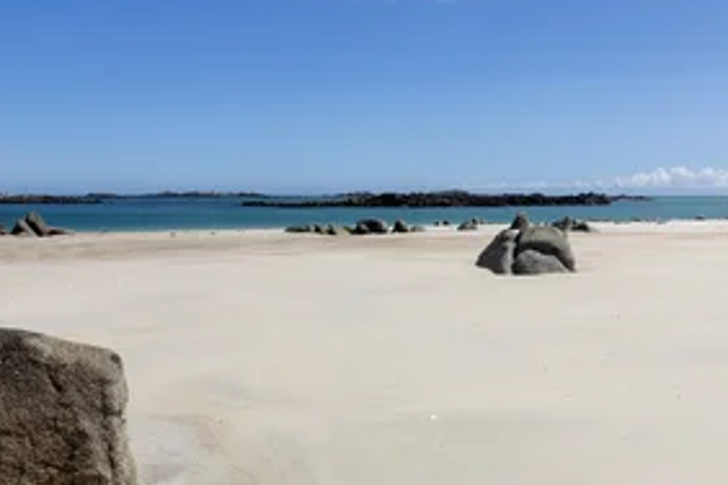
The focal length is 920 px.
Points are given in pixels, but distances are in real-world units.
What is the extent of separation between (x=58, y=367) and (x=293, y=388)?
3350mm

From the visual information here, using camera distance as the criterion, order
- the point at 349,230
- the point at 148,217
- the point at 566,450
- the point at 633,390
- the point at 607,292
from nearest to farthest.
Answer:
the point at 566,450 < the point at 633,390 < the point at 607,292 < the point at 349,230 < the point at 148,217

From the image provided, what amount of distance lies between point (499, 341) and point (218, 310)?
4611mm

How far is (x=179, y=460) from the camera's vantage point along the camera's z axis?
20.7ft

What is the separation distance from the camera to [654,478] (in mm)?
5559

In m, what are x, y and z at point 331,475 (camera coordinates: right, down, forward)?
(-0.20, 1.51, 5.98)

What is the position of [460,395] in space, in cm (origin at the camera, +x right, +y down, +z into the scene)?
(82, 130, 773)

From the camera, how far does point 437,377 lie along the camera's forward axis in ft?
27.7

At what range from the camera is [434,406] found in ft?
24.4

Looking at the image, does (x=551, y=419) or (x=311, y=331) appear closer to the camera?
(x=551, y=419)

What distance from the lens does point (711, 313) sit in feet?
37.5

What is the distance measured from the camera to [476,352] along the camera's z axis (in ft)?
31.2

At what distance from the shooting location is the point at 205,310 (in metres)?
13.1

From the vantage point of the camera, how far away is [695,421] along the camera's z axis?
6.66 meters

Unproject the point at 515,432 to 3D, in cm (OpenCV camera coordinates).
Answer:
(110, 138, 662)

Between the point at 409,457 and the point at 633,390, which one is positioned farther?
the point at 633,390

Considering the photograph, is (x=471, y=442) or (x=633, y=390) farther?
(x=633, y=390)

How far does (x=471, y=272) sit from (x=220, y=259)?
8523 mm

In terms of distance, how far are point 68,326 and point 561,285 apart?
7645 millimetres

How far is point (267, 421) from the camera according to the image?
725 cm

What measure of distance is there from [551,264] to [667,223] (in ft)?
112

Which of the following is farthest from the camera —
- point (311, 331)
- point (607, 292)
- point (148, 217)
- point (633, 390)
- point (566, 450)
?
point (148, 217)

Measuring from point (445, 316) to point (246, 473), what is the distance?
6192mm
